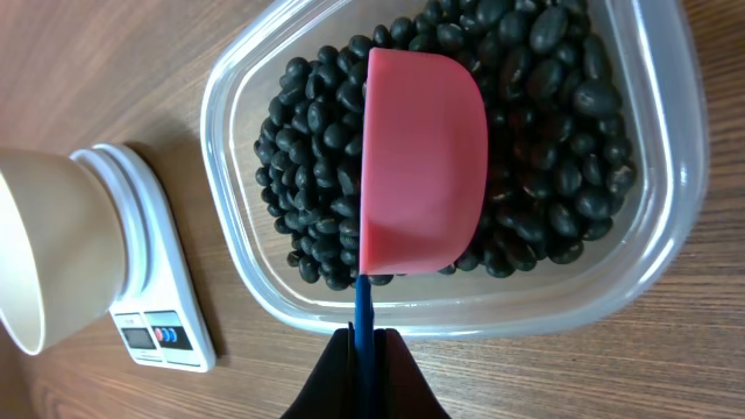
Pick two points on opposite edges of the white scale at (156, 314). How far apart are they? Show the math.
Real span ≈ 21.4 cm
Edge pixels: (103, 145), (173, 368)
Span in pixels = √((173 - 103)² + (368 - 145)²) = 234 px
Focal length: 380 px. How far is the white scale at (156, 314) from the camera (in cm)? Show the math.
Depth = focal length × real span / span in pixels = 380 × 21.4 / 234 = 34.8 cm
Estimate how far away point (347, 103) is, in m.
0.14
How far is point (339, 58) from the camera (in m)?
0.14
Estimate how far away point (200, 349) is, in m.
0.32
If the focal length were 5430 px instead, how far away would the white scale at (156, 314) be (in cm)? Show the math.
Depth = focal length × real span / span in pixels = 5430 × 21.4 / 234 = 496.6 cm
